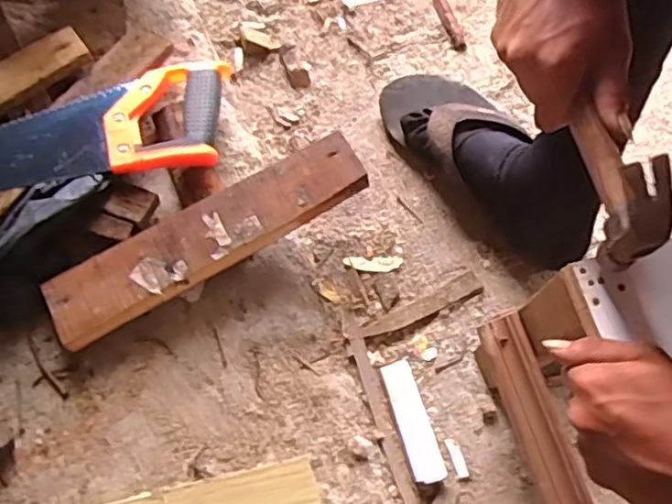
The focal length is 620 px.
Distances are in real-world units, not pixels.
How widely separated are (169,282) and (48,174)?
0.158 m

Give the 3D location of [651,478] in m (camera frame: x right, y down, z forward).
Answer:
(0.181, 0.130, 0.356)

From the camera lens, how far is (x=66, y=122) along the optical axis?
2.007ft

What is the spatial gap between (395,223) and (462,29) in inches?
10.97

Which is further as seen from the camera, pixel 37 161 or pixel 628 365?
pixel 37 161

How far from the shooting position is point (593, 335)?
1.341ft

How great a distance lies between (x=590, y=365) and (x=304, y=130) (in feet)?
1.399

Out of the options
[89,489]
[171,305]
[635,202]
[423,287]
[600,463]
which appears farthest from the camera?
[423,287]

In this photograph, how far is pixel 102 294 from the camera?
1.815 ft

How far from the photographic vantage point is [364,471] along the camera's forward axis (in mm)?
543

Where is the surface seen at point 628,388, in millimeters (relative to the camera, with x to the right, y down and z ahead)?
(171, 80, 363)

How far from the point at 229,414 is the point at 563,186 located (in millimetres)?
373

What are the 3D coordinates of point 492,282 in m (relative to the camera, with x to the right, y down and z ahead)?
(0.162, 0.032, 0.642)

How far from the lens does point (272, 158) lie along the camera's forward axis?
684 mm

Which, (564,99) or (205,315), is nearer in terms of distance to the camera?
(564,99)

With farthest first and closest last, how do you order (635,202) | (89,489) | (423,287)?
(423,287) → (89,489) → (635,202)

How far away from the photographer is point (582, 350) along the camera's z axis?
397 millimetres

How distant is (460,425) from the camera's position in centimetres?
58.9

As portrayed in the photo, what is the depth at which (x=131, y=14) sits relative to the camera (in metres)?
0.715

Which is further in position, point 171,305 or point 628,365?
point 171,305

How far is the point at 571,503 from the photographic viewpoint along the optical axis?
0.480 meters

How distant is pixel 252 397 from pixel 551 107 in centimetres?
34.9

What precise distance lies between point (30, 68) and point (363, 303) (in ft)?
1.340
